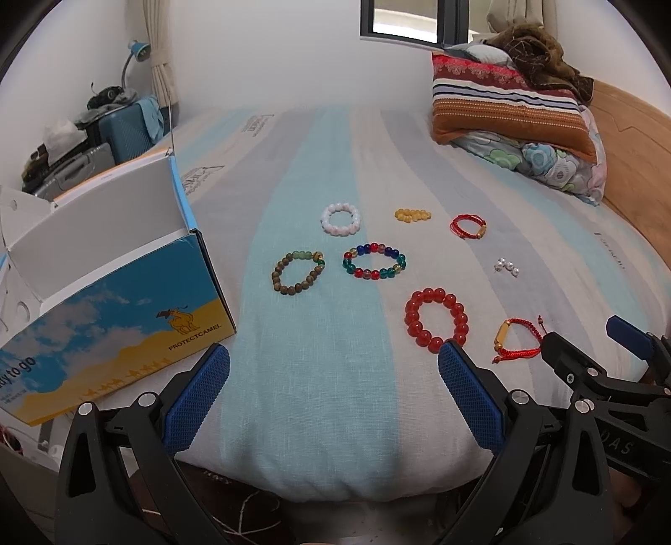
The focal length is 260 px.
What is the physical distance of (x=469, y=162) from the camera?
0.683m

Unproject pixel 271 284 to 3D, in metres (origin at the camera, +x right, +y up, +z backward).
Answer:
(-0.065, -0.009, -0.269)

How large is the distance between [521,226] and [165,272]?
53.4cm

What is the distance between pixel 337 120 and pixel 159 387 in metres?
1.042

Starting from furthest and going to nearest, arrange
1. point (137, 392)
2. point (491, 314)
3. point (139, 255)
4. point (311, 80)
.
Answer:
point (311, 80) → point (139, 255) → point (491, 314) → point (137, 392)

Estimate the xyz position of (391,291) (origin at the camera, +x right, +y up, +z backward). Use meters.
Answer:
(0.061, -0.017, -0.268)

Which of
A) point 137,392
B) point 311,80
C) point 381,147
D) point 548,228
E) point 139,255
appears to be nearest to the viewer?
point 137,392

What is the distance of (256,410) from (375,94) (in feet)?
4.288

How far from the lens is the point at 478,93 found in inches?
25.44

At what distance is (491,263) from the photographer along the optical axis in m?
0.304

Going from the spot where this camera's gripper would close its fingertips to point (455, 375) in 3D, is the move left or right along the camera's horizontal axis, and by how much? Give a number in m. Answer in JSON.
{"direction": "right", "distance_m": 0.050}

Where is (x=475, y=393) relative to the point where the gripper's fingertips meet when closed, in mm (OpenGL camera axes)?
(49, -6, 58)

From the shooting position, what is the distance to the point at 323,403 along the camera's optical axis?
0.184m

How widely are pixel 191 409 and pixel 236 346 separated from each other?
0.151 meters

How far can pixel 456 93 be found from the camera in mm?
683

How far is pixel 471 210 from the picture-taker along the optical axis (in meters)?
0.412

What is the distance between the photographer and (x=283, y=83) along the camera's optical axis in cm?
96.4

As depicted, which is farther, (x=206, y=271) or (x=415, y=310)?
(x=415, y=310)

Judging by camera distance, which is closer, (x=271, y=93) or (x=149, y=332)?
(x=149, y=332)

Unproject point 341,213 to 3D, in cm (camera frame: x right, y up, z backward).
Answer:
(1.2, 9.2, -37.4)

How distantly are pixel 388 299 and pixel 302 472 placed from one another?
18.3 centimetres

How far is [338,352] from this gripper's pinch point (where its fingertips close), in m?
0.091

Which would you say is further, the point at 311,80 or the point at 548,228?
the point at 311,80

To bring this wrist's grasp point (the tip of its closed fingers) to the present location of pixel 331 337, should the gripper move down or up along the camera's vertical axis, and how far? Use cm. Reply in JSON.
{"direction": "down", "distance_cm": 2.1}

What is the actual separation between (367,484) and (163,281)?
20.6 cm

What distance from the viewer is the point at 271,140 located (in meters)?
0.742

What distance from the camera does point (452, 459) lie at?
14.5 cm
